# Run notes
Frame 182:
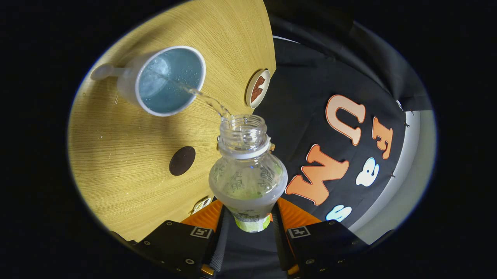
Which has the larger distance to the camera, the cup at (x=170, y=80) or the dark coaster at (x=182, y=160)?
the dark coaster
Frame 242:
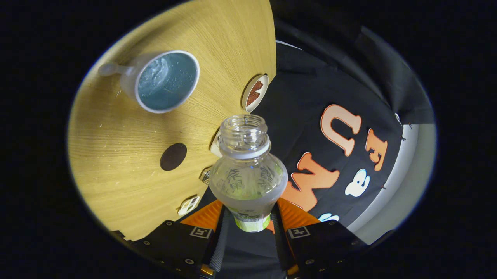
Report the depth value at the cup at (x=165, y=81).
around 12.7 cm
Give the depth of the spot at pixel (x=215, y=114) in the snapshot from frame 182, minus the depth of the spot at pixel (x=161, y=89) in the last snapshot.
24.5 cm
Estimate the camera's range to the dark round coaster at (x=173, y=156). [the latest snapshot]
around 33.1 cm
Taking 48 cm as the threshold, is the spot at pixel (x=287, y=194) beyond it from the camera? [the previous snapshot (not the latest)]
yep
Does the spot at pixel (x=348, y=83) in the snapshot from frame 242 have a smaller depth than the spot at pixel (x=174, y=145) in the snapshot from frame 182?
nope
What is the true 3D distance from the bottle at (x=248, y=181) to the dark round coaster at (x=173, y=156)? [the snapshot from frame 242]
around 34.1 cm
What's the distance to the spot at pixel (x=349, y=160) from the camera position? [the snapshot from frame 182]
around 59.9 cm
